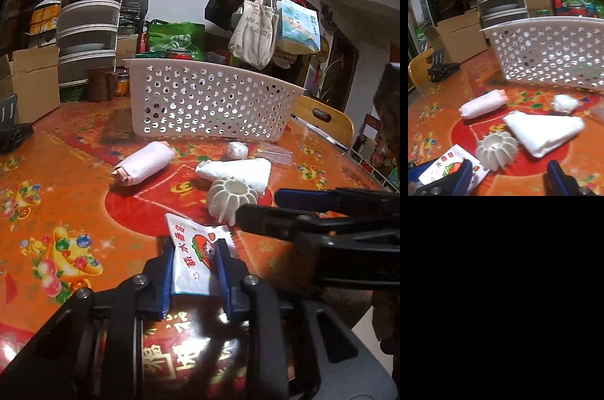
The rolled pink-white cloth seen at column 484, row 104 and the folded white cloth seen at column 546, row 130: which one is nearer to the camera?
The folded white cloth.
How far off is the white perforated basket seen at column 569, row 58 from whoever took this picture?
7.6 in.
Distance from camera: which is greater, the small white wad seen at column 564, row 103 or the point at column 553, row 58?
The point at column 553, row 58.
For the point at column 536, row 178 and the point at column 560, row 170, how much farther from the camera is the first?
1.2 in.
Judging from the image, how far is the point at column 553, row 58 from the rolled pink-white cloth seen at column 484, row 104?
5.1 in.
